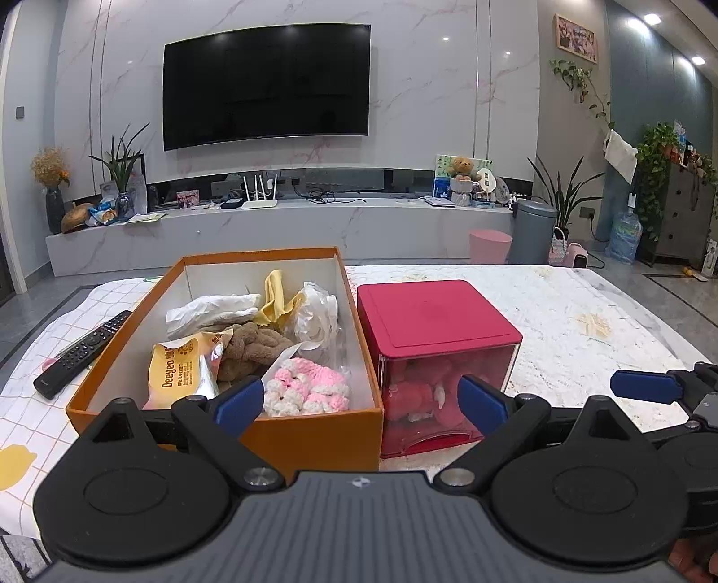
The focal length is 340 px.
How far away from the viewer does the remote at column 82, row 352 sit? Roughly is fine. 33 cm
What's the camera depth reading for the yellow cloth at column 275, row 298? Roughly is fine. 36 cm
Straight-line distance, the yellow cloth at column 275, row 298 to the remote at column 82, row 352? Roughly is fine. 29 cm
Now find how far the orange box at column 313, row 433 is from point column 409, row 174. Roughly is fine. 191 cm
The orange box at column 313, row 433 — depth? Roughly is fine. 17 cm
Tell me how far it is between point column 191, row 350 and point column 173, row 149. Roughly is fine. 183 cm
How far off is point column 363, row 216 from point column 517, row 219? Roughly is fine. 86 cm
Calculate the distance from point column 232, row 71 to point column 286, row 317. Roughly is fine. 171 cm
